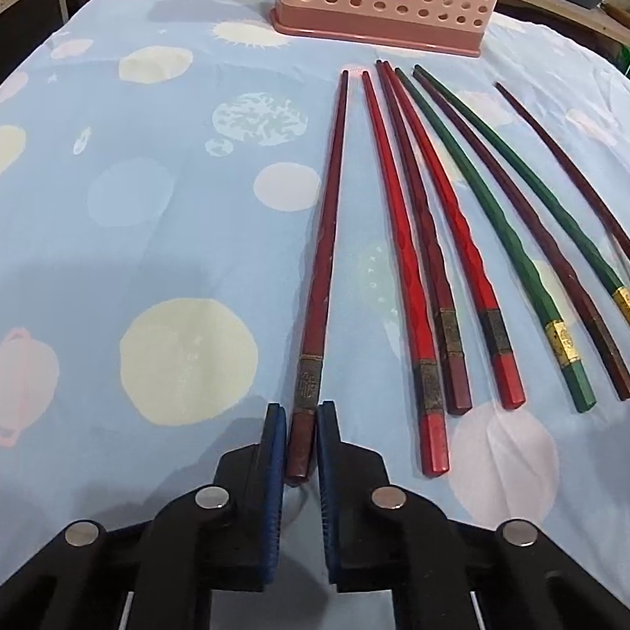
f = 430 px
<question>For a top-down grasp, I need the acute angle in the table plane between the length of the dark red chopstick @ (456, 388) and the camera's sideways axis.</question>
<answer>Approximately 84 degrees</answer>
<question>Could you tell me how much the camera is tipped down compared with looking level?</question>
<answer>Approximately 59 degrees</answer>
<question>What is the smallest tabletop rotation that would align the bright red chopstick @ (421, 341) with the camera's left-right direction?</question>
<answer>Approximately 85 degrees</answer>
